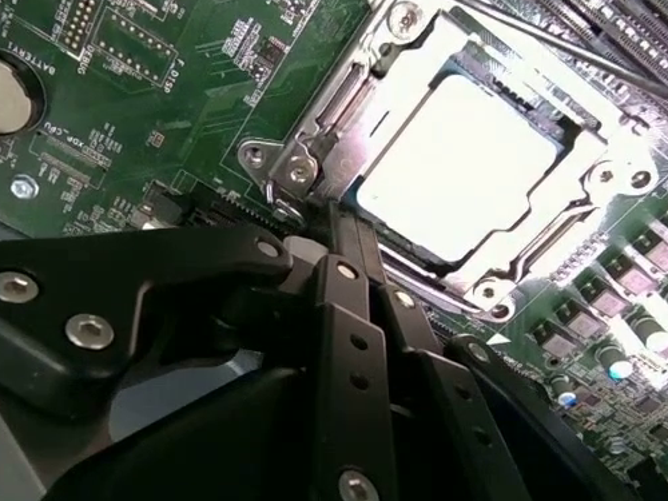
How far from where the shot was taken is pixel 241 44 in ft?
0.445

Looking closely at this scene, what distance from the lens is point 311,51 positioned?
137 millimetres

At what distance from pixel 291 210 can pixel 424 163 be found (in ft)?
0.129

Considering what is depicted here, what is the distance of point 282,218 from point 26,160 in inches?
3.02

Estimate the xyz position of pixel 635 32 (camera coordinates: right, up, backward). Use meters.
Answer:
(0.073, 0.053, -0.134)

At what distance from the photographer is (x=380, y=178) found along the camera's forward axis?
146 mm

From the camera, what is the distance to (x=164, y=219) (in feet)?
0.461

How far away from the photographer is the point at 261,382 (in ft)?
0.281

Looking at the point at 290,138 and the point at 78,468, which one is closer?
the point at 78,468

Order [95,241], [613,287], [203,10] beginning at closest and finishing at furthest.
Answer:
[95,241] → [203,10] → [613,287]

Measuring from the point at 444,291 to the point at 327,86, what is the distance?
0.074m

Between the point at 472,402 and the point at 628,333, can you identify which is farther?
the point at 628,333

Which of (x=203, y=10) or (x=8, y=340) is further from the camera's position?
(x=203, y=10)

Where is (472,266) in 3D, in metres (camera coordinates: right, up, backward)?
(0.041, -0.005, -0.162)

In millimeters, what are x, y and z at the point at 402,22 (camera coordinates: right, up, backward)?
(16, 55, -129)

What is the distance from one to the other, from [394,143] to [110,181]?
83 mm

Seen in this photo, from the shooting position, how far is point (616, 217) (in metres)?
0.161

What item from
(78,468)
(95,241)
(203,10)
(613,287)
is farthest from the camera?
(613,287)

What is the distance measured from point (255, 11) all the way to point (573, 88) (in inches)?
3.29

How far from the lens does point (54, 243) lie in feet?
0.274

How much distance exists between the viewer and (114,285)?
0.268 feet

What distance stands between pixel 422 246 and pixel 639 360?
0.313 feet

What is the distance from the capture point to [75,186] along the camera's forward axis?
15.3 centimetres
